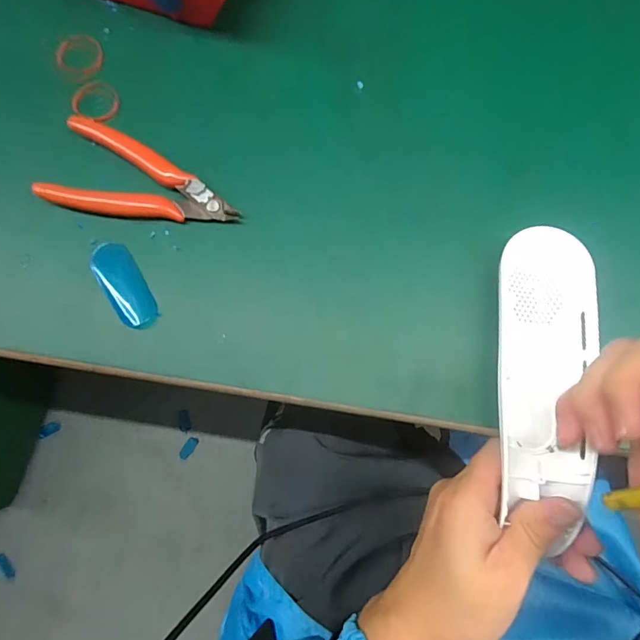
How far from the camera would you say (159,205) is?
0.27 meters

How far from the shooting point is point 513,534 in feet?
0.74

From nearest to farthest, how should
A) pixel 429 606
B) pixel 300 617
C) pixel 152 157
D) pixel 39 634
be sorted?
pixel 429 606, pixel 152 157, pixel 300 617, pixel 39 634

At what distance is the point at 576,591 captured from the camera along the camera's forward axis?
324mm

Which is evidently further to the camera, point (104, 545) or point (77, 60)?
point (104, 545)

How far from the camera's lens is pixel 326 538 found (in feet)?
1.29

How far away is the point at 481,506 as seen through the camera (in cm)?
22.5

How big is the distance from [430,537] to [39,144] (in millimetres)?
520

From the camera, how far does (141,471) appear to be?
1.05 metres

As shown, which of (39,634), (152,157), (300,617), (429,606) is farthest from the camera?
(39,634)

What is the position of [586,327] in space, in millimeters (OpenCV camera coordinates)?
(151, 5, 239)

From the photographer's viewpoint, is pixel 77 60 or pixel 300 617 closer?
pixel 77 60

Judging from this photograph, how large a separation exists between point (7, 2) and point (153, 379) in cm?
42.1

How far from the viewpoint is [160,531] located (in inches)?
40.31

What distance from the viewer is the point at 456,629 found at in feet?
0.70

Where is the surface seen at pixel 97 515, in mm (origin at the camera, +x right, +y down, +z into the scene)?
(-536, 472, 1029)

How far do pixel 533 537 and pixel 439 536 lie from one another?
0.05 metres

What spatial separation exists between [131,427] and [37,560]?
364 millimetres

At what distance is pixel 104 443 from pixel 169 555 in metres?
0.31

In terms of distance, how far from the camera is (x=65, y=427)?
1018 millimetres

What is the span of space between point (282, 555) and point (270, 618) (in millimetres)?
60

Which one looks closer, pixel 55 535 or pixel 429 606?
pixel 429 606

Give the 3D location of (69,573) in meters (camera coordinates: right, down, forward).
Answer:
(-0.588, 0.598, 1.002)
